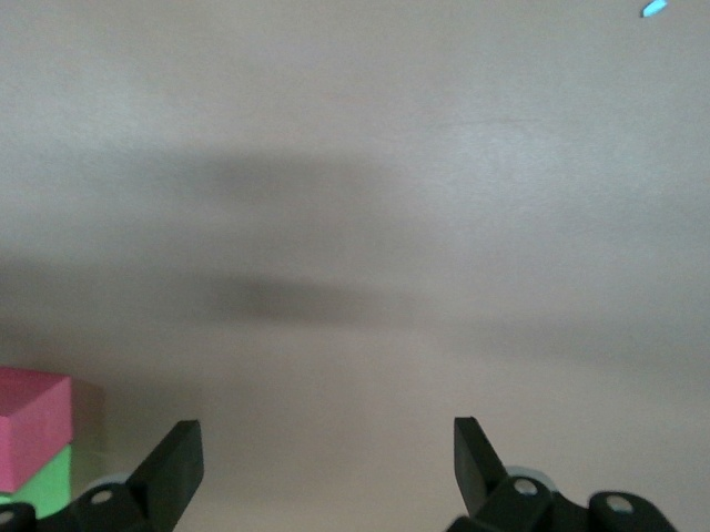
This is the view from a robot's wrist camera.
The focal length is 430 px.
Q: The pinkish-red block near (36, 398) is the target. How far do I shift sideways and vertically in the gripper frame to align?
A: 22.2 cm left and 5.2 cm down
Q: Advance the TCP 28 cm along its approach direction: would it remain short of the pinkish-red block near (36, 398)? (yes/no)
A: No
